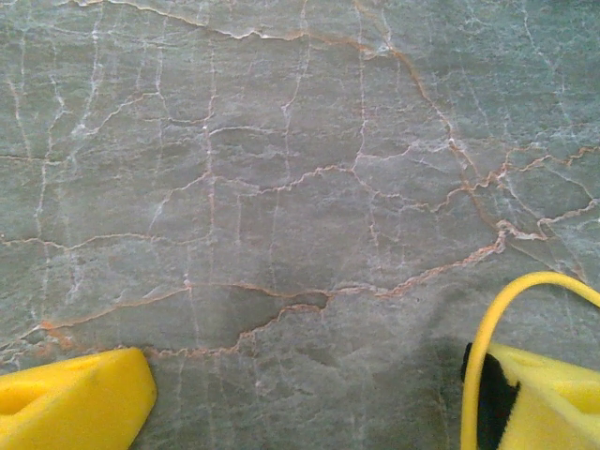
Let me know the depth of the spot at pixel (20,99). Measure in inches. It's 4.2 inches away.
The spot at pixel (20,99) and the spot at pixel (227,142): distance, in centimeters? Close to 6.2 centimeters.
